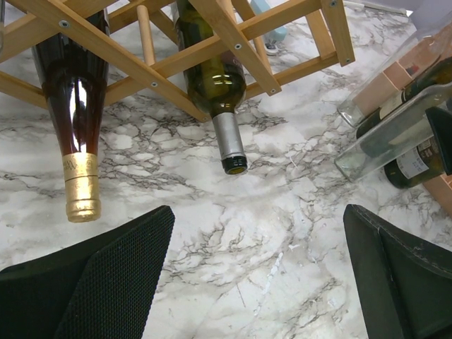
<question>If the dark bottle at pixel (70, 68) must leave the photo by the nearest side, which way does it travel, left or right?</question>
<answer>Left</answer>
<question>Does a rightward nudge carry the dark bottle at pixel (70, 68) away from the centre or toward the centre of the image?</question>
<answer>Toward the centre</answer>
